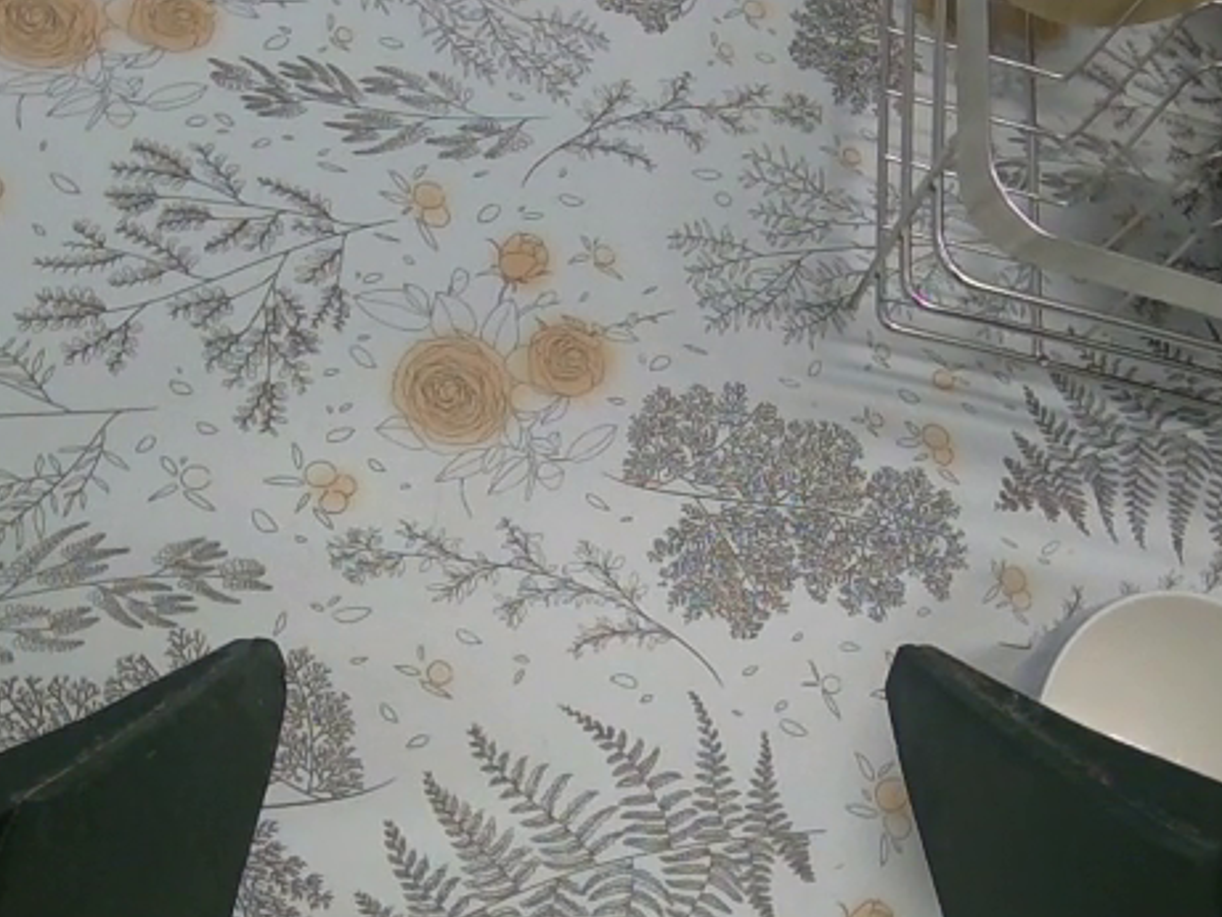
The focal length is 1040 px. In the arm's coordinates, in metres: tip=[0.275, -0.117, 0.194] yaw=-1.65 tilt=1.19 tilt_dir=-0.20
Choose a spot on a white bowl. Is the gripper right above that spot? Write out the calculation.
White bowl: pixel (1165, 671)
Where the gripper would land: (422, 767)
Gap right in the picture ≈ 0.241 m
Gap up in the picture ≈ 0.034 m
Picture right, in the arm's axes = (cos(yaw), sin(yaw)) = (cos(-1.65), sin(-1.65)) = (-0.079, -0.997)
Picture up, in the arm's axes = (-sin(yaw), cos(yaw)) = (0.997, -0.079)
Move = gap right × picture right + gap up × picture up = 0.241 × (-0.079, -0.997) + 0.034 × (0.997, -0.079) = (0.015, -0.243) m
Goal = tip + move = (0.275, -0.117) + (0.015, -0.243) = (0.290, -0.360) m
Distance to move = √(0.015² + (-0.243)²) = 0.243 m
Lined up (within 0.02 m)? 0.243 ≥ 0.02, so no
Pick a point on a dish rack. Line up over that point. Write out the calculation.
Dish rack: pixel (1077, 213)
Where the gripper would land: (422, 767)
Gap right in the picture ≈ 0.258 m
Gap up in the picture ≈ 0.233 m
Picture right, in the arm's axes = (cos(yaw), sin(yaw)) = (cos(-1.65), sin(-1.65)) = (-0.079, -0.997)
Picture up, in the arm's axes = (-sin(yaw), cos(yaw)) = (0.997, -0.079)
Move = gap right × picture right + gap up × picture up = 0.258 × (-0.079, -0.997) + 0.233 × (0.997, -0.079) = (0.212, -0.276) m
Goal = tip + move = (0.275, -0.117) + (0.212, -0.276) = (0.487, -0.393) m
Distance to move = √(0.212² + (-0.276)²) = 0.348 m
Lined up already (within 0.02 m)? 0.348 ≥ 0.02, so no
